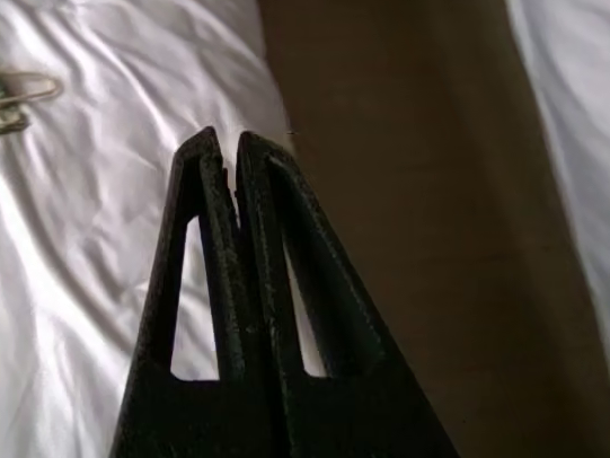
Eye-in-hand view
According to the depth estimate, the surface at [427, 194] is 1.5 m from the camera.
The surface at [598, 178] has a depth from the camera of 1.0 m.
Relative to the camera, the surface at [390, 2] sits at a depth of 1.8 m.
